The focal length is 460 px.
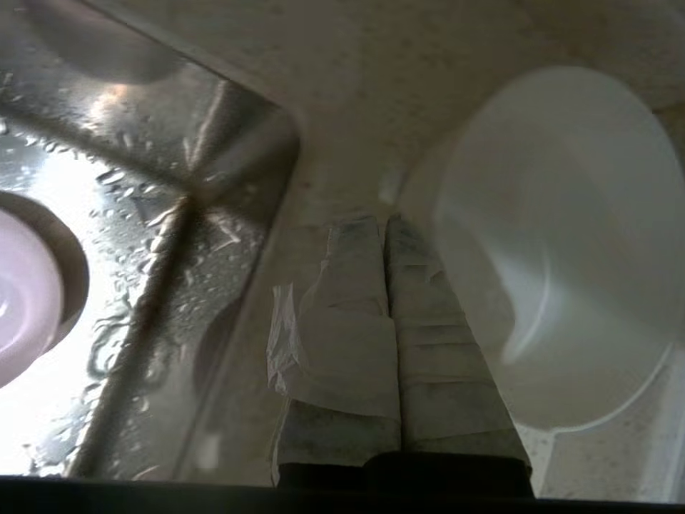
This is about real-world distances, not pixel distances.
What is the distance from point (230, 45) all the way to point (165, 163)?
0.672 ft

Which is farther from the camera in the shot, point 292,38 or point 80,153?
point 80,153

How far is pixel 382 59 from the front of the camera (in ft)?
0.608

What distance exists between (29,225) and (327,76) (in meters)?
0.250

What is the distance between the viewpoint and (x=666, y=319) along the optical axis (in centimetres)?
19.9

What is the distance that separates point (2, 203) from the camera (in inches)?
11.93

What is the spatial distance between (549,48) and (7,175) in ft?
1.117

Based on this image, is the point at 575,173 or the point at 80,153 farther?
the point at 80,153

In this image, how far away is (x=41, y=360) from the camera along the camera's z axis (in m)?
0.313

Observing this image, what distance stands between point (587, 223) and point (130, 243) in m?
0.296

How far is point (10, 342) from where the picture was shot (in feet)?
1.000

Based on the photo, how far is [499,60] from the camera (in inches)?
8.31

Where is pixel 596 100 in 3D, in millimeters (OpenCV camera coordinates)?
(97, -60, 177)

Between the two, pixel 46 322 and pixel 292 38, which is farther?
pixel 46 322

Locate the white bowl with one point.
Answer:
(561, 243)

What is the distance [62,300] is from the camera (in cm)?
31.5

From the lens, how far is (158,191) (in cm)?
34.3

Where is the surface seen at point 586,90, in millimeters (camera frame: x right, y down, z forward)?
(92, -63, 174)
